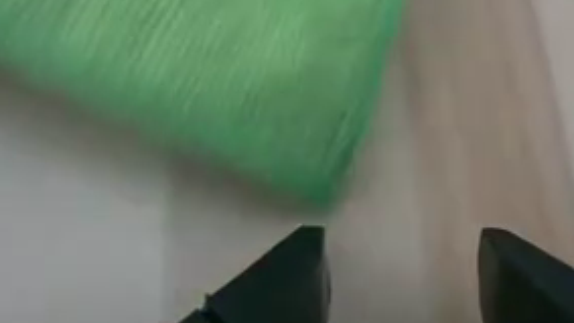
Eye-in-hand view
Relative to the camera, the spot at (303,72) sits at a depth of 4.7 in.
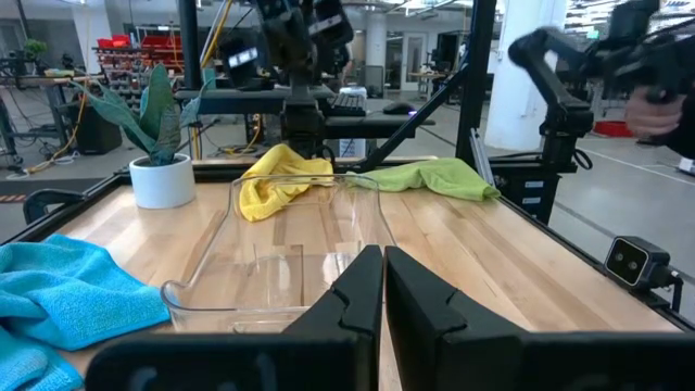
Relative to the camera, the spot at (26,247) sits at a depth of 11.7 in.
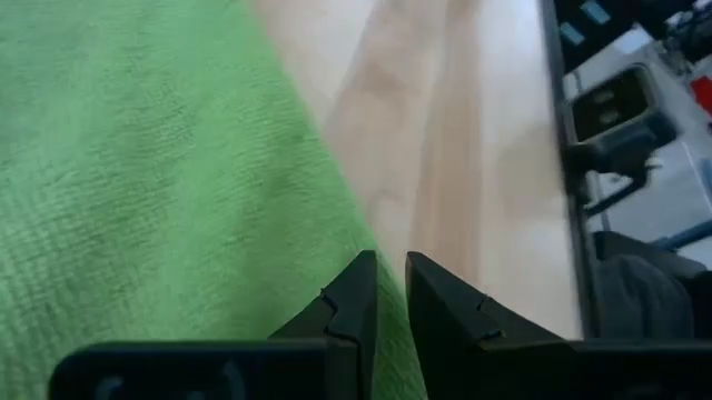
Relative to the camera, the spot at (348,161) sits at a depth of 5.1 in.
